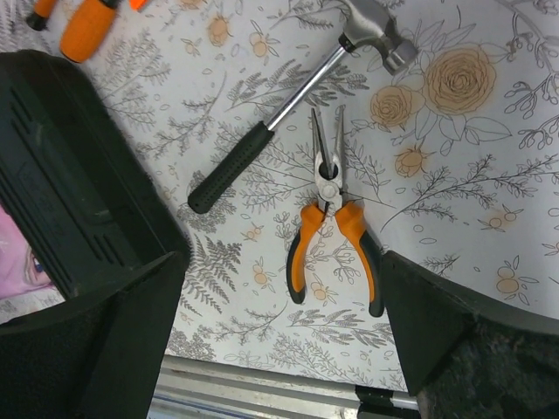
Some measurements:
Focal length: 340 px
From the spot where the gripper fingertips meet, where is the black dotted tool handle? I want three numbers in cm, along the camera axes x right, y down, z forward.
(-6.8, -3.1, 14.7)
